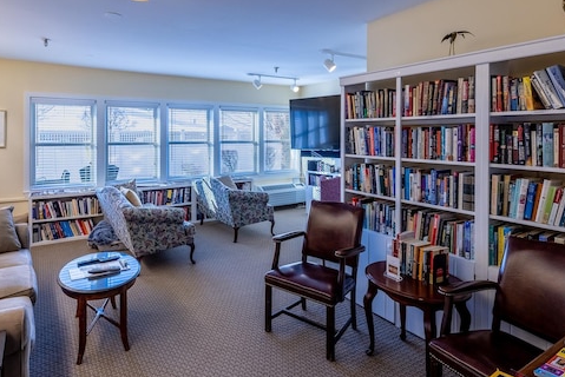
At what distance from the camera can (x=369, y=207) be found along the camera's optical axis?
321 cm

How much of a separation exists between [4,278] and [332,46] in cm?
372

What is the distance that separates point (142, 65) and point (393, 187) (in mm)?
4235

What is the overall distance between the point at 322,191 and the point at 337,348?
10.3 ft

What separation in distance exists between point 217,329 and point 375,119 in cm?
204

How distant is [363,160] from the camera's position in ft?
11.5

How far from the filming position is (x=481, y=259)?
2.42 m

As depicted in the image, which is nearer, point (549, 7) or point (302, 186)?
point (549, 7)

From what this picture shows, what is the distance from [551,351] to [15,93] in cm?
623

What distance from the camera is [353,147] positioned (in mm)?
3400

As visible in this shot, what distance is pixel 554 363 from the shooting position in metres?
1.09

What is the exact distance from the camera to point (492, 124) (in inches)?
92.0

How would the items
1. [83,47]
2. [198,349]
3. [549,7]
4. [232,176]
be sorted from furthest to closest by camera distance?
[232,176] > [83,47] > [198,349] > [549,7]

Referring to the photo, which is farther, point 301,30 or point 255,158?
point 255,158

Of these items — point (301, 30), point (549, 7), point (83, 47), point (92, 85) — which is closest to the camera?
point (549, 7)

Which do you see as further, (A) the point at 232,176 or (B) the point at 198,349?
(A) the point at 232,176

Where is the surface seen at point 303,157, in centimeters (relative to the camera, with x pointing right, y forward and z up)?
(44, 802, 65)

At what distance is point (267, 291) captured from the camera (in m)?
2.92

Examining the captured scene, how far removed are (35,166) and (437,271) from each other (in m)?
5.47

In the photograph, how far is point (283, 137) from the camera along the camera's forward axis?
797 centimetres

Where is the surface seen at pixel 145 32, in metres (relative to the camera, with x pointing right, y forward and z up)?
(-1.34, 3.85, 1.54)

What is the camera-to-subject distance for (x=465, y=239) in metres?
2.55

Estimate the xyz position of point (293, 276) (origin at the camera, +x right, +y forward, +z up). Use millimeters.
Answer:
(78, 2777, -613)
